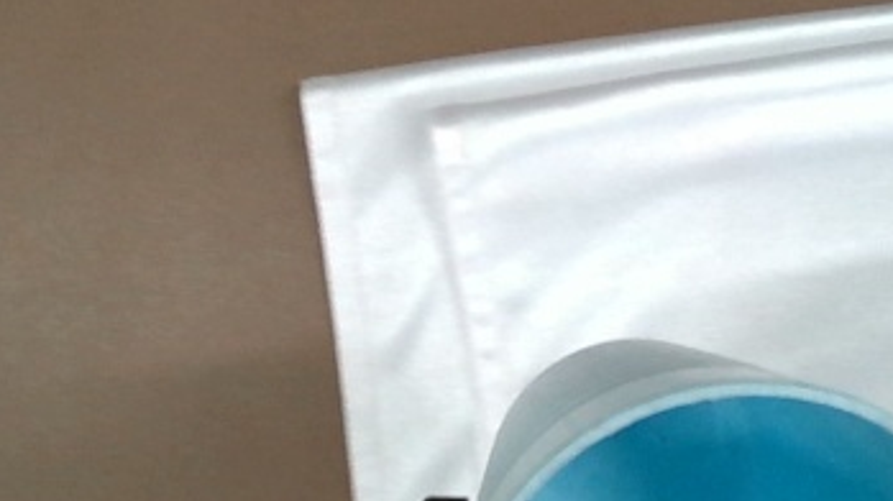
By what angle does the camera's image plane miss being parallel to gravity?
85 degrees
